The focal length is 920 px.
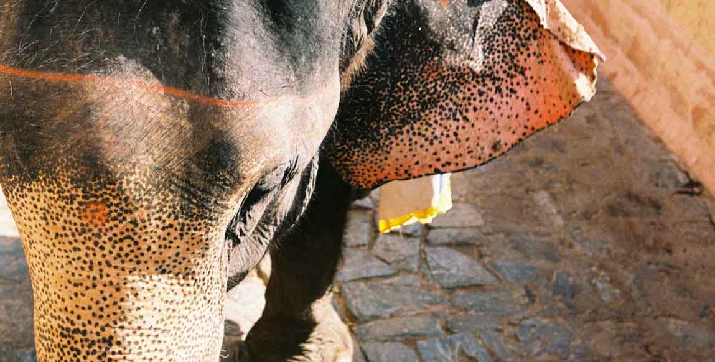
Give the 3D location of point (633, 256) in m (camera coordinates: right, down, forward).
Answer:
(0.97, 0.27, 3.21)

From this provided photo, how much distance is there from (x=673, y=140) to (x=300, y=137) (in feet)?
10.3

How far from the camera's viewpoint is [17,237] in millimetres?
2910

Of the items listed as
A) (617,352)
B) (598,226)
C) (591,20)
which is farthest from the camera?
(591,20)

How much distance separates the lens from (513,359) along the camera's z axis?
269 cm

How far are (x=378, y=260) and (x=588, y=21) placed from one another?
7.73 feet

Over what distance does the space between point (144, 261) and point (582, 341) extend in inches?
79.9

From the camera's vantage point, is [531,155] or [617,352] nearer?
[617,352]

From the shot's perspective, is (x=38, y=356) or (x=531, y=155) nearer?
(x=38, y=356)

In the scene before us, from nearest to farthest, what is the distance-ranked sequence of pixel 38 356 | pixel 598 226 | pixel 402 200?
pixel 38 356, pixel 402 200, pixel 598 226

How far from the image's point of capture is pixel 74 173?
0.97m

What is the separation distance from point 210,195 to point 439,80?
63 centimetres

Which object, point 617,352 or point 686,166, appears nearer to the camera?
point 617,352

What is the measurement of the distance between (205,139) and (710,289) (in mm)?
2549

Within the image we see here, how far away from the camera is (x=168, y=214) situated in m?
1.03

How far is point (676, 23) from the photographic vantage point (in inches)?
157

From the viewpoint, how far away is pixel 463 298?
2896 mm

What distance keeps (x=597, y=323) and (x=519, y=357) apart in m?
0.33

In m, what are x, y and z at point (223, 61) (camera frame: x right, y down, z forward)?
(-0.15, -0.13, 1.00)

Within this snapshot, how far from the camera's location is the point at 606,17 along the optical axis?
4.60 m

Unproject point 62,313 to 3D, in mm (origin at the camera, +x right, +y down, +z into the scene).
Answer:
(-336, 151, 1044)

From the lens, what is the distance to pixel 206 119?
101cm

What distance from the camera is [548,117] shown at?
171cm
